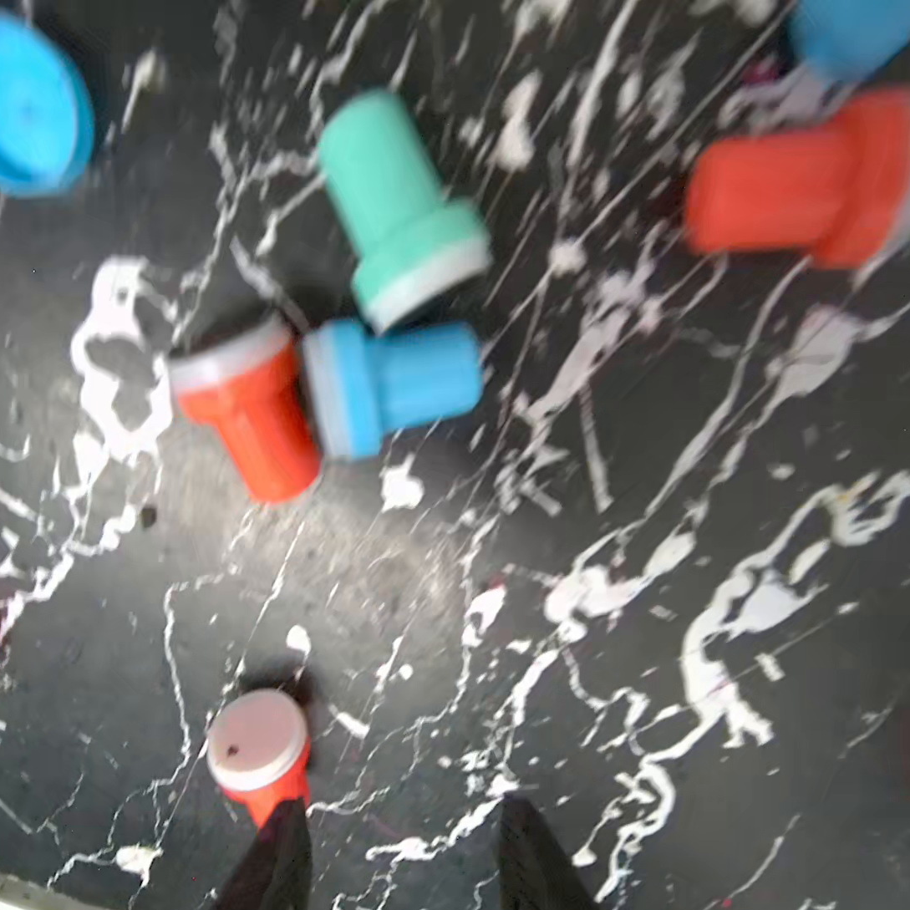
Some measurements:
Prompt: Would the white cap at column 256, row 733 mostly fit inside a crop of the image's left half?
Response: Yes

Prompt: If I poke the white cap at column 256, row 733 on its right side, will it slide toward the centre of the photo?
Response: No

